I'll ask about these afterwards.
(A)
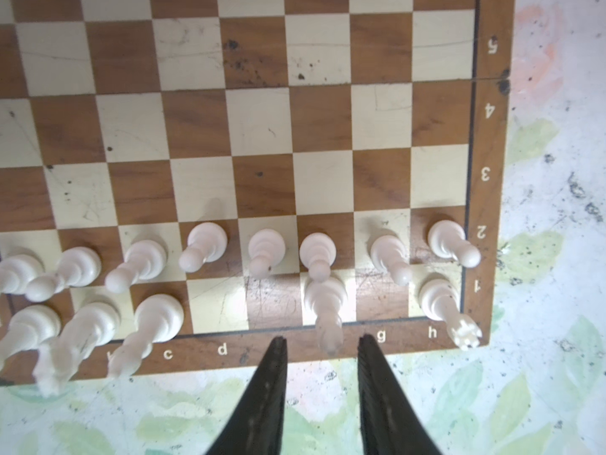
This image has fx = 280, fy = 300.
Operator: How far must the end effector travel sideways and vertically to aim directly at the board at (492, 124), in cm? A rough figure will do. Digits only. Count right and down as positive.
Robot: (+7, -6)
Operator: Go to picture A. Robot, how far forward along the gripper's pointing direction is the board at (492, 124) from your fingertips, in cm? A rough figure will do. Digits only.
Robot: 6
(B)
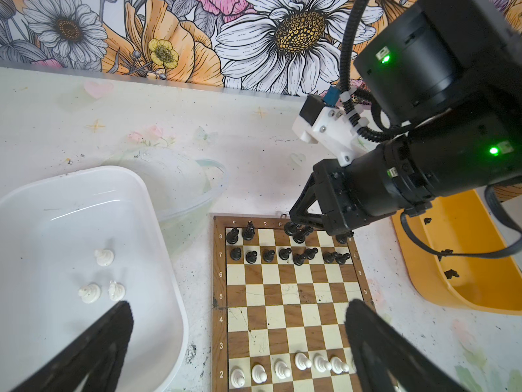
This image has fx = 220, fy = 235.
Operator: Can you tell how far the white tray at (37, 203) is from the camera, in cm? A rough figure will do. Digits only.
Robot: 27
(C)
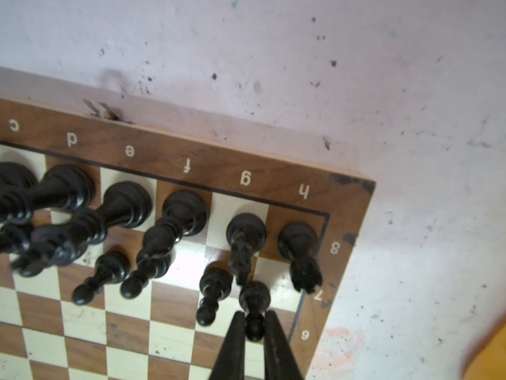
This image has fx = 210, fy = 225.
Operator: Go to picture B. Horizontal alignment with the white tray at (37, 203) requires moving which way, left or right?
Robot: left
